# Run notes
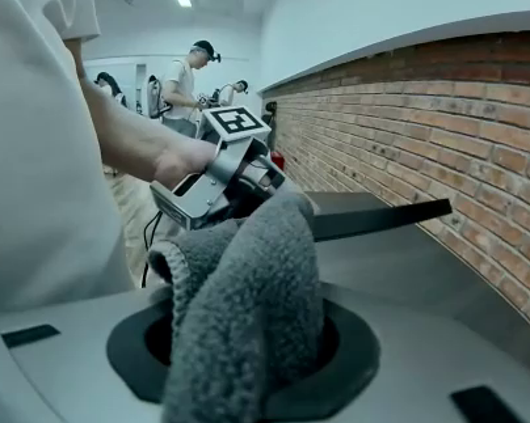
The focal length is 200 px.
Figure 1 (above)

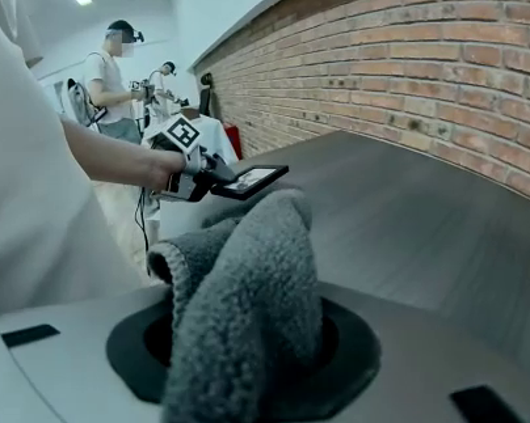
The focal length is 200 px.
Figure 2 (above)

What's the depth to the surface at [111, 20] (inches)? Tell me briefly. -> 75.8 inches, roughly.
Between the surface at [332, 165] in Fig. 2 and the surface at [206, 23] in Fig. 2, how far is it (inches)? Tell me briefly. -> Best guess: 81.2 inches.
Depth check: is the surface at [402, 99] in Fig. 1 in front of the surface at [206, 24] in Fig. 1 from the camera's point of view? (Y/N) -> Y.
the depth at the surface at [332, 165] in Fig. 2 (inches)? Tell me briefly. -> Around 22.9 inches.
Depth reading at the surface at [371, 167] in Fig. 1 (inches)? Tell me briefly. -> It's about 36.7 inches away.
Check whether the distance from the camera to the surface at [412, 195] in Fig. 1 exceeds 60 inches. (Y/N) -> N.
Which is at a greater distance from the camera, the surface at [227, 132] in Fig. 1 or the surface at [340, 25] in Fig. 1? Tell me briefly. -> The surface at [340, 25] in Fig. 1, by depth.
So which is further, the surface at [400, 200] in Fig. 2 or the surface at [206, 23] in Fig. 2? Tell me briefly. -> The more distant is the surface at [206, 23] in Fig. 2.
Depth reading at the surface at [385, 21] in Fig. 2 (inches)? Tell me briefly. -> Looks like 16.9 inches.
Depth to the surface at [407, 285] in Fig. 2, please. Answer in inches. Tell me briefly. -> Somewhere near 10.4 inches.
